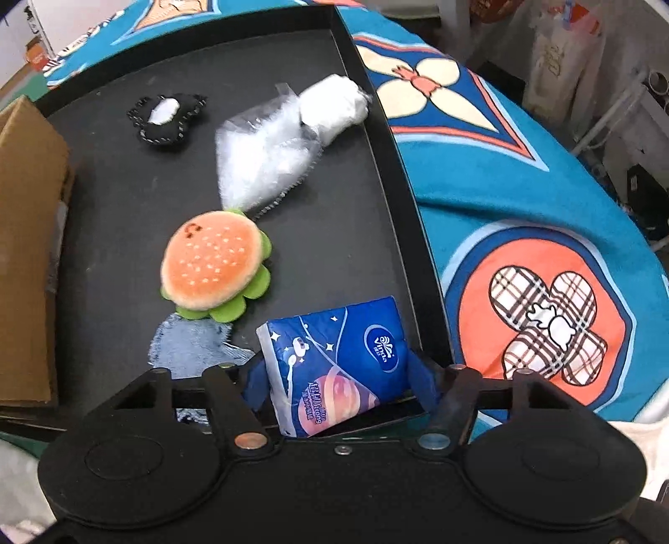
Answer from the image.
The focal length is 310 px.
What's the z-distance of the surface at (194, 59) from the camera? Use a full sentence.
Relative to the camera, the surface at (194, 59) sits at a depth of 22.3 cm.
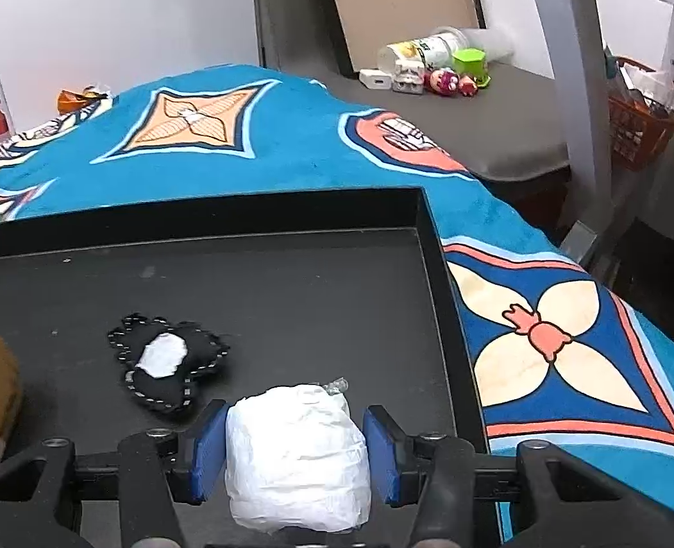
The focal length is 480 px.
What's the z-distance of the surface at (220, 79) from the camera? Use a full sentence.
Relative to the camera, the surface at (220, 79) sits at a depth of 58.6 cm.
